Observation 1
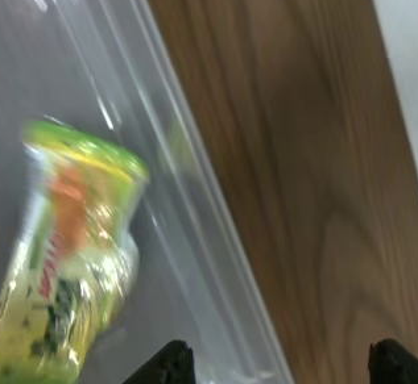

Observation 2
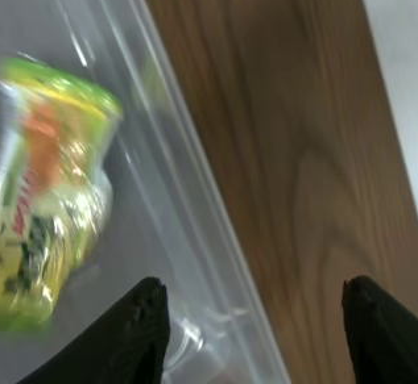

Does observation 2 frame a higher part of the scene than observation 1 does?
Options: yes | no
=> no
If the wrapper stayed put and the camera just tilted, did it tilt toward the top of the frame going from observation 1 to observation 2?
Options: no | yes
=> no
